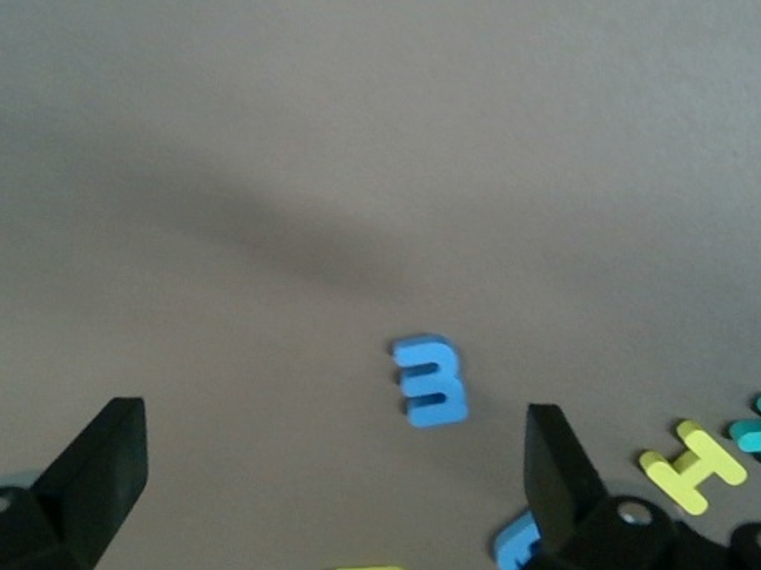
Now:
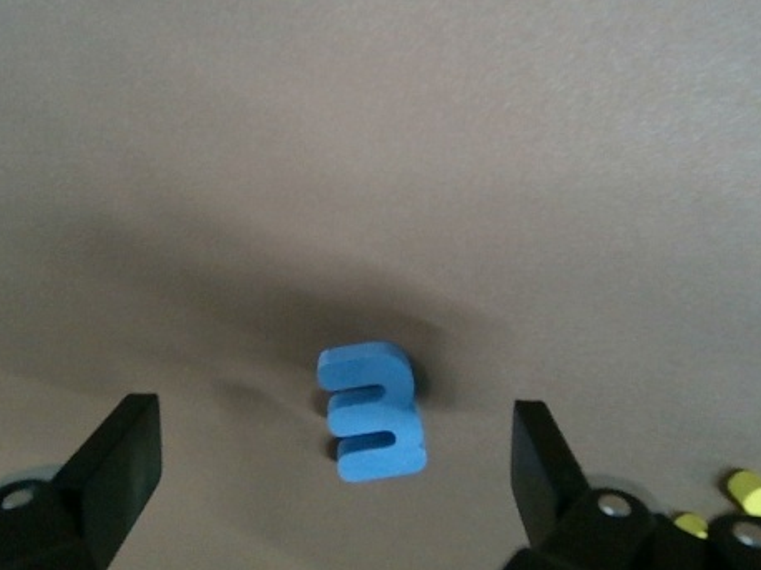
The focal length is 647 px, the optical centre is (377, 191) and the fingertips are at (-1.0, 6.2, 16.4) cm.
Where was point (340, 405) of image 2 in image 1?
[409, 377]
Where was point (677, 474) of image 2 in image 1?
[640, 423]
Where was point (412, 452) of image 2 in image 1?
[458, 407]
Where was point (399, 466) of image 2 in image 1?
[450, 416]
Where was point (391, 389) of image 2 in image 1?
[443, 366]
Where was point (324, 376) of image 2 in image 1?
[399, 358]
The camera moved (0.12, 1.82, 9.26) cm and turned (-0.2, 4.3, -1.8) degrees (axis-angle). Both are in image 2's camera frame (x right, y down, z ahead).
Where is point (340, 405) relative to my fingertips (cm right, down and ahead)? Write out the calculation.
In image 1: (409, 377)
Lens distortion: small
Without the rotation = (409, 377) rotated by (0.2, -4.3, 1.8) degrees = (355, 375)
Shift in y = 375 - 405 = -30 px
Pixels from centre = 375 - 191 = 184 px
Depth = (focal length · move down - pixels from centre · move ahead) / shift = (647 · 1.82 - 184 · 9.26) / (-30) = (1177.54 - 1703.84) / (-30) = -526.3 / (-30) = 17.5 cm
Right of the camera = (x - centre x) · depth / focal length = (340 - 377) · 17.5 / 647 = -1.0 cm
Down from the camera = (y - centre y) · depth / focal length = (405 - 191) · 17.5 / 647 = 5.8 cm
From the fingertips = (right, down, depth) - fingertips = (-1.0, 5.8, 17.5) - (-1.0, 6.2, 16.4) = (0.0, -0.4, 1.1) cm
Between the fingers? maybe
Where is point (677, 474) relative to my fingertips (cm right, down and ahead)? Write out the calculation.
In image 1: (640, 423)
Lens distortion: small
Without the rotation = (640, 423) rotated by (0.2, -4.3, 1.8) degrees = (578, 422)
Shift in x = 578 - 677 = -99 px
Pixels from centre = 578 - 377 = 201 px
Depth = (focal length · move right - pixels from centre · move ahead) / shift = (647 · 0.12 - 201 · 9.26) / (-99) = (77.64 - 1861.26) / (-99) = -1783.62 / (-99) = 18.0 cm
Right of the camera = (x - centre x) · depth / focal length = (677 - 377) · 18.0 / 647 = 8.3 cm
Down from the camera = (y - centre y) · depth / focal length = (474 - 191) · 18.0 / 647 = 7.9 cm
From the fingertips = (right, down, depth) - fingertips = (8.3, 7.9, 18.0) - (-1.0, 6.2, 16.4) = (9.3, 1.7, 1.6) cm
Between the fingers? no
